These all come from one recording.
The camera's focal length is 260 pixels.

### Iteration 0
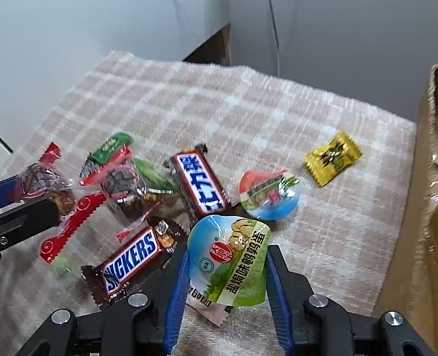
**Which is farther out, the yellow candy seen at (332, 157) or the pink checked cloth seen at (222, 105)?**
The pink checked cloth.

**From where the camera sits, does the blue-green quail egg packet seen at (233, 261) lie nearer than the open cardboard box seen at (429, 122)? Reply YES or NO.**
YES.


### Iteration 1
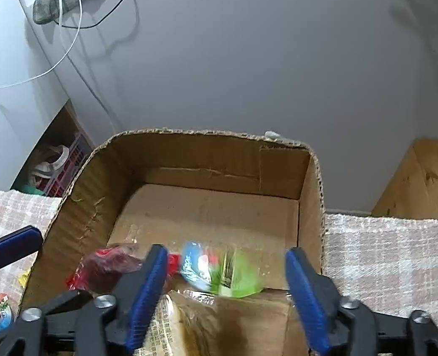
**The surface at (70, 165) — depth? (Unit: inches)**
27.9 in.

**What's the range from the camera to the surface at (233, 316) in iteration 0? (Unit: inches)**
5.7 in.

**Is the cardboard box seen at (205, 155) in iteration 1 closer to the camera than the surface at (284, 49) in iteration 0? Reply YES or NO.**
YES.


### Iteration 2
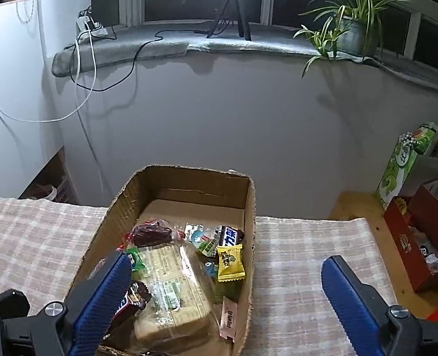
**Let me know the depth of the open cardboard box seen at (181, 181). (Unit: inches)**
14.8 in.

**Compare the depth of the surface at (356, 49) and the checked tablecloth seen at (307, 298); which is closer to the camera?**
The checked tablecloth seen at (307, 298).

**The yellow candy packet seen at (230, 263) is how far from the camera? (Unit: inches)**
10.1 in.

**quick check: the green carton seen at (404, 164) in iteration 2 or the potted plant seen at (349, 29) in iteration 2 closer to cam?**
The potted plant.

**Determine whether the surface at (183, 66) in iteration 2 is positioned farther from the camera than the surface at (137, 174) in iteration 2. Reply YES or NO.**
YES.

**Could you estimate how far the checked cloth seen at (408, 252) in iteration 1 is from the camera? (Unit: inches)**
6.3 in.

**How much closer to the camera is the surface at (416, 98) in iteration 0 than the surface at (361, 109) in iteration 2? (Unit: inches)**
5.7 in.

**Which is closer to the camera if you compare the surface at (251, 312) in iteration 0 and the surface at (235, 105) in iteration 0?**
The surface at (251, 312) in iteration 0.

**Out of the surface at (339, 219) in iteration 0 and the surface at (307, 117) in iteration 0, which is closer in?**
The surface at (339, 219) in iteration 0.

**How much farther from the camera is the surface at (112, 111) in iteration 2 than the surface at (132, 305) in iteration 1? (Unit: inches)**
24.4 in.

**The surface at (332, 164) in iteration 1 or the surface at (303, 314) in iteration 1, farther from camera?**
The surface at (332, 164) in iteration 1.

